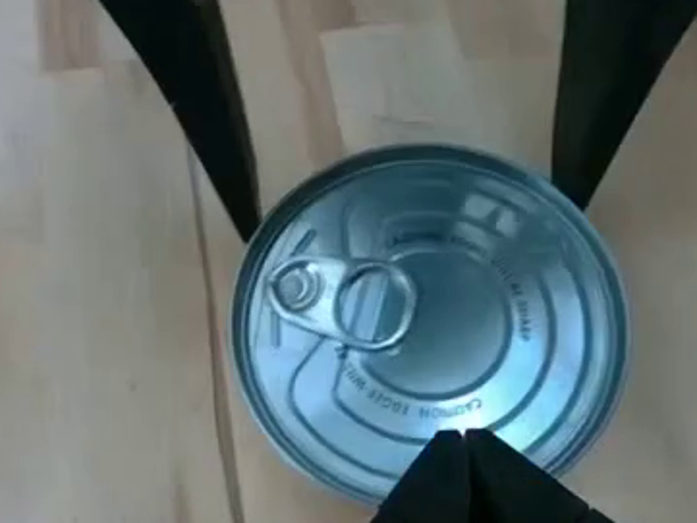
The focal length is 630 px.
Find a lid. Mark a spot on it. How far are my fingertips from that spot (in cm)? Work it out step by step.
Where the fingertips would meet: pixel (466, 453), depth: about 11.0 cm
Lid: pixel (431, 302), depth: about 14.0 cm
Forward = object depth - fingertip depth = 14.0 - 11.0 = 3.0 cm
Right of the fingertips: about -0.5 cm
Down from the fingertips: about -2.8 cm
Total distance = sqrt(forward^2 + right^2 + down^2) = sqrt(3.0^2 + (-0.5)^2 + (-2.8)^2) = 4.1 cm
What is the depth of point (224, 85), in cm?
12.2
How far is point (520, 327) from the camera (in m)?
0.139
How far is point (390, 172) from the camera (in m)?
0.149
